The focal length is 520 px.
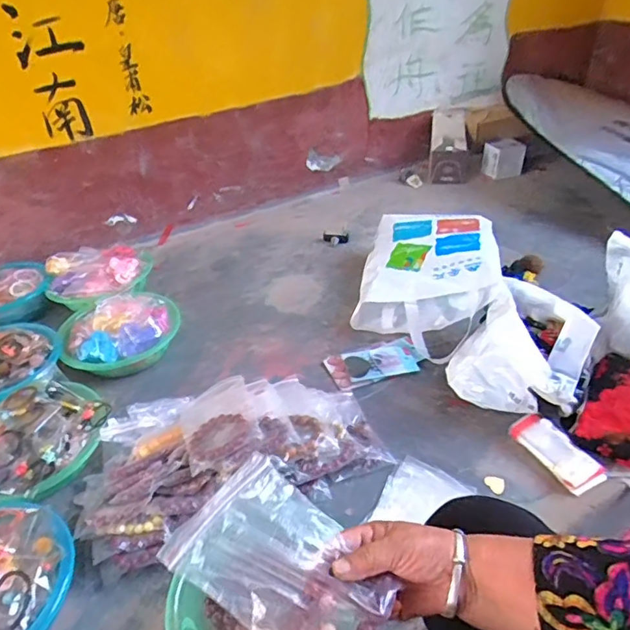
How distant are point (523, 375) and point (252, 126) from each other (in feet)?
3.565

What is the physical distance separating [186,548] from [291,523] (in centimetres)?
8.6

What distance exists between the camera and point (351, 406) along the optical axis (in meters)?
0.908

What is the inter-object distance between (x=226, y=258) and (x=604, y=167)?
1.065 metres

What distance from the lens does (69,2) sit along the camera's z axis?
1146mm

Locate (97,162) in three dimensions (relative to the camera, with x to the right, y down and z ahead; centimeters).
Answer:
(-56.5, -39.7, 133.0)

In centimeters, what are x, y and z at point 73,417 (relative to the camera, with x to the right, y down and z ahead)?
(-39.6, 16.9, 83.9)

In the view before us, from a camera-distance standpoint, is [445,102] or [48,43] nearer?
[48,43]

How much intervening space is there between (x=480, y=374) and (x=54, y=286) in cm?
93.6

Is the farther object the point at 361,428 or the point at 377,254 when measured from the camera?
the point at 377,254

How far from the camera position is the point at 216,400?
839 millimetres

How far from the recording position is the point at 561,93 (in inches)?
65.39

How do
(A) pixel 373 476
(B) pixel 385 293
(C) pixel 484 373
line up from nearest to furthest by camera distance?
(A) pixel 373 476
(C) pixel 484 373
(B) pixel 385 293

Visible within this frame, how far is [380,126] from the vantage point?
1.750 meters

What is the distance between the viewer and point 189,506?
0.718 meters

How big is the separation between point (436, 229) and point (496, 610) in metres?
0.876

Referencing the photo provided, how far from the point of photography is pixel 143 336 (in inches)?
38.24

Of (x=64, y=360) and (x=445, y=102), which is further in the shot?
(x=445, y=102)

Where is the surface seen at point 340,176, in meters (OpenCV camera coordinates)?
(0.083, -0.462, 1.731)

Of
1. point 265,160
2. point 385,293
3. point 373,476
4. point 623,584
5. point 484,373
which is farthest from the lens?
point 265,160

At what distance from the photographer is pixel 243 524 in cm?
41.2

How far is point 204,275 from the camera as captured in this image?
52.69 inches

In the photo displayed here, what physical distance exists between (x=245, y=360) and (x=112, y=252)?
0.436 meters
